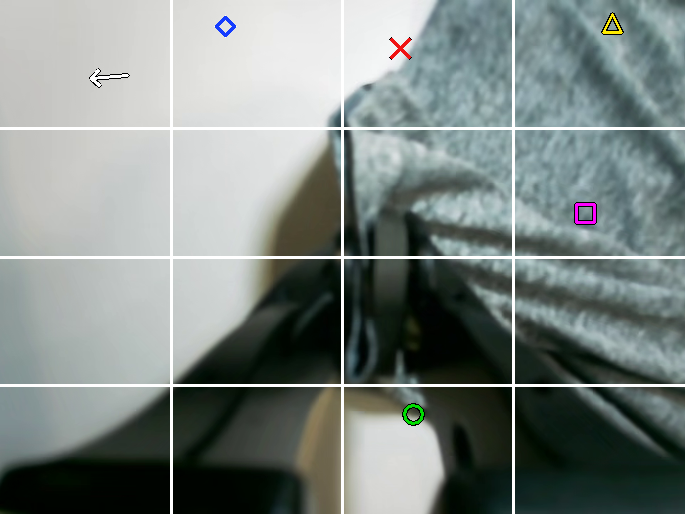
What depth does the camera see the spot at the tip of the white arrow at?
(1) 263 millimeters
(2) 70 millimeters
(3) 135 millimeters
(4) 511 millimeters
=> 3
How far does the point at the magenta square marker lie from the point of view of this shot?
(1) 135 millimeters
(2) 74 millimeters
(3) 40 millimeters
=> 1
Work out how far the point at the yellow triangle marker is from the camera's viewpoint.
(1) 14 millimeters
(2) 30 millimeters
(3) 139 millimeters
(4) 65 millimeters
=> 3
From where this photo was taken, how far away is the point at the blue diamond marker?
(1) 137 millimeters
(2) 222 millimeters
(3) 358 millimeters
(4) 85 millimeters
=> 1
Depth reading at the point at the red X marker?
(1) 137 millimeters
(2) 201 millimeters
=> 1
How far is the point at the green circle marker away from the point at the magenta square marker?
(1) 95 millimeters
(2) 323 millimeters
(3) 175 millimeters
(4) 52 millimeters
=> 1
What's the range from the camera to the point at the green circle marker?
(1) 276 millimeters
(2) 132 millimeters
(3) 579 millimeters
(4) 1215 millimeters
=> 2
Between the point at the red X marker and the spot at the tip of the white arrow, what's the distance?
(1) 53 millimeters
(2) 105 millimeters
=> 2
